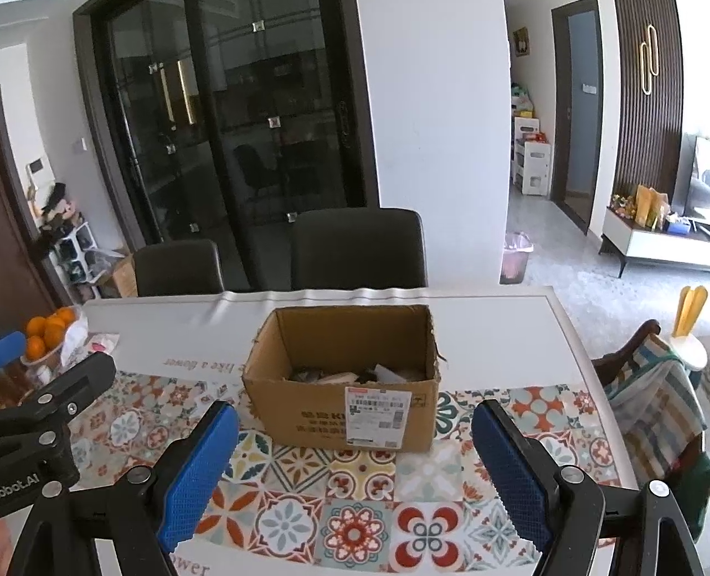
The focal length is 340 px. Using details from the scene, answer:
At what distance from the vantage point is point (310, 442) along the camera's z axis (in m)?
0.429

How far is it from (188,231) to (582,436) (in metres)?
2.050

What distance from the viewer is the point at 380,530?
1.092 ft

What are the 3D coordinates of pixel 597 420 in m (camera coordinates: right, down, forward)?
(0.376, 0.196, 0.400)

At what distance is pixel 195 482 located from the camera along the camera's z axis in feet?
0.261

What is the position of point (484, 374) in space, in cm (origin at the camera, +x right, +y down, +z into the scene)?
(21.4, 14.0, 52.0)

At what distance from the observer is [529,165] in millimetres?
3039

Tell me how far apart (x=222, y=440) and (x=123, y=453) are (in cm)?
54.0

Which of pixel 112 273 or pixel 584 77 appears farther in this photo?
pixel 584 77

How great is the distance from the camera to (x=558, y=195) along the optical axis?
9.941 ft

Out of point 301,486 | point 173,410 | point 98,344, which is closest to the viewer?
point 301,486

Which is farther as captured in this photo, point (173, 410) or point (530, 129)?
point (530, 129)

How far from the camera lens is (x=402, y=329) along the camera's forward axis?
0.475 m

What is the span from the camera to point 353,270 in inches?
35.92

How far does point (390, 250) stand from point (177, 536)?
84.7 centimetres

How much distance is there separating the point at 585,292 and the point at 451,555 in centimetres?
199.6

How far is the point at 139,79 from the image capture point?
1.321 metres

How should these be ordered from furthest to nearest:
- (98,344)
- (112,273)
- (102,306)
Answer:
(112,273) → (102,306) → (98,344)

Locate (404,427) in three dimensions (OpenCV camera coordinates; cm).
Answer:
(5.9, 16.7, 38.3)

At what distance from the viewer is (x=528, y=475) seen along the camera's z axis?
75mm

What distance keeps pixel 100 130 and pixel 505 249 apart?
7.917 feet

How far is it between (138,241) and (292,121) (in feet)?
3.944

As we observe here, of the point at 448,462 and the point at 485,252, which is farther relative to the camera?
the point at 485,252
